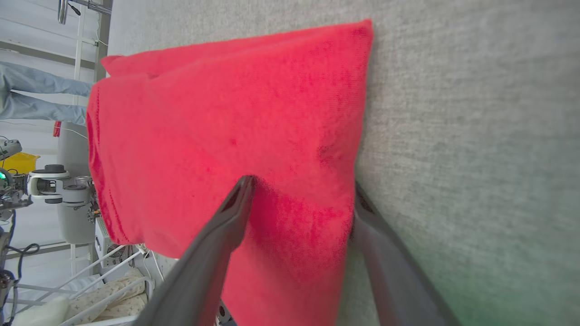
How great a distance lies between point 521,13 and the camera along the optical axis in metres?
0.05
